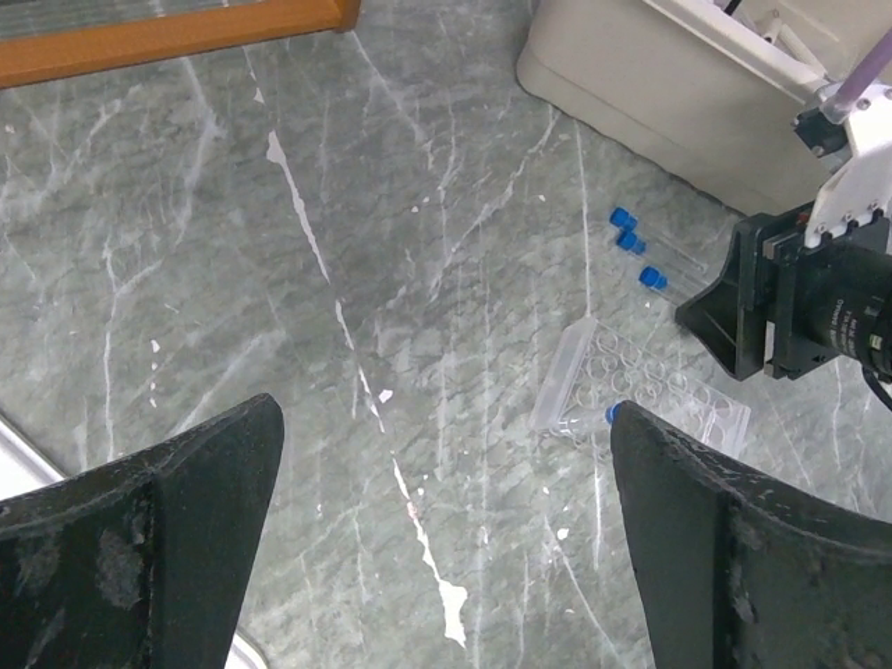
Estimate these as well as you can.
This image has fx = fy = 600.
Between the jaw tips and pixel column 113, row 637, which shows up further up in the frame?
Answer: the jaw tips
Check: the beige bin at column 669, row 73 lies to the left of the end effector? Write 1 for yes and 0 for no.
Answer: 0
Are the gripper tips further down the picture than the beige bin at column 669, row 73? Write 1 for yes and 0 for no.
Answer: 1
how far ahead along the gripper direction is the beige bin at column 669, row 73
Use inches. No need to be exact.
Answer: about 11 inches
